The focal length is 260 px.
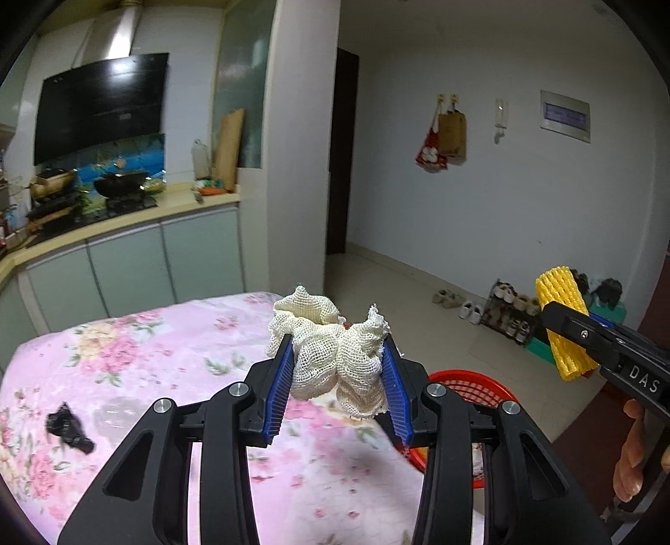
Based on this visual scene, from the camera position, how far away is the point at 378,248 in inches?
94.72

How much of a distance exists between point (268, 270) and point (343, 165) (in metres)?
1.567

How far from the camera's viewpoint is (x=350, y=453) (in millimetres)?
228

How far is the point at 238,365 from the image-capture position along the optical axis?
1.101 feet

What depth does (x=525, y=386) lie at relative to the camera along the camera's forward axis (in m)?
1.049

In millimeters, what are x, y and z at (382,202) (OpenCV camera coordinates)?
(429, -674, 2207)

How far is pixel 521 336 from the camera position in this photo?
133.3 cm

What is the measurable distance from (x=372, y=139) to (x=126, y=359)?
7.592 ft

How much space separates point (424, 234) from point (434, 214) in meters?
0.200

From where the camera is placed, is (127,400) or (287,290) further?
(287,290)

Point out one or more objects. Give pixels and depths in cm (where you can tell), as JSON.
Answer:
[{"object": "kitchen counter", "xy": [126, 218], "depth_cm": 77.5}, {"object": "basket", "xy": [473, 384], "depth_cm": 35.5}, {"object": "crumpled cream foam net", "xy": [331, 348]}, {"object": "pink floral cloth", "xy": [138, 356], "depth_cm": 30.6}, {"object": "yellow net", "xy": [559, 288]}, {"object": "black scrap", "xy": [69, 430]}]

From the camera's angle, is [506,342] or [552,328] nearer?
[552,328]

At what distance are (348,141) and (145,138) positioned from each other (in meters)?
1.705

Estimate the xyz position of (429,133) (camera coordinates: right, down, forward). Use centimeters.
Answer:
(70.9, -108.8, 162.3)

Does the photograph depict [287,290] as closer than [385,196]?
Yes

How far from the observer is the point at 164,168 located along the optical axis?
120.2 cm

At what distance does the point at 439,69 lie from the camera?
4.503ft

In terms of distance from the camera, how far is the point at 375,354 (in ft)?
0.369
